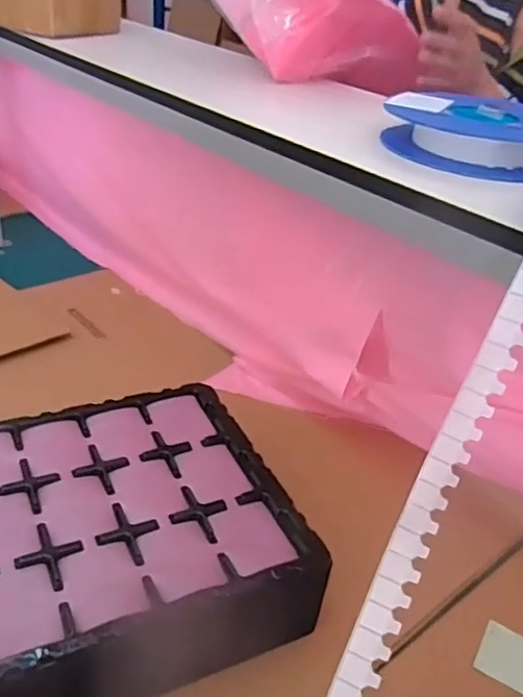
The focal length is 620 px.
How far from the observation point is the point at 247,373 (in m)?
1.130

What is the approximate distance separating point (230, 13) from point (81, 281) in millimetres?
628

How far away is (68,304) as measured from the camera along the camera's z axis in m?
1.251

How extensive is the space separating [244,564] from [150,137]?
3.167ft

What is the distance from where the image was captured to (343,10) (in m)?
0.869

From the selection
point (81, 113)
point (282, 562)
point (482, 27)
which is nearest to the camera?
point (282, 562)

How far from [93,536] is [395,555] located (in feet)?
1.095

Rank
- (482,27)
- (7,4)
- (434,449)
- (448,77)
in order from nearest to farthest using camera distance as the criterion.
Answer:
(434,449), (448,77), (7,4), (482,27)

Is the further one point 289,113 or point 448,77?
point 448,77

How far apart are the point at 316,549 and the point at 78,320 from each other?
0.758 metres

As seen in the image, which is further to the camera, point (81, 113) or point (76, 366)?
point (81, 113)

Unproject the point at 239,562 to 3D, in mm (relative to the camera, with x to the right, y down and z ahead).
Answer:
(-24, 224, 637)

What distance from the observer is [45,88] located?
1.421 metres

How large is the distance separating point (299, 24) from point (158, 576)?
2.440ft

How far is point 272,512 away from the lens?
2.305ft

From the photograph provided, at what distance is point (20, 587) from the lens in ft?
1.918

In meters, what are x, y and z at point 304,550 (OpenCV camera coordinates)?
(0.046, 0.218, 0.659)

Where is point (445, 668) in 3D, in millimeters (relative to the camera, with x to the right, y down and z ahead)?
(207, 361, 689)

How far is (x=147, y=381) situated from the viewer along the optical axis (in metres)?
1.109

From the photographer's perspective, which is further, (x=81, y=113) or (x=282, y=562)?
(x=81, y=113)

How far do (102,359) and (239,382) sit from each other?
0.850 feet

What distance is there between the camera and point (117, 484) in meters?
0.710

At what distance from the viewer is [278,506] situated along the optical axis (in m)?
0.708
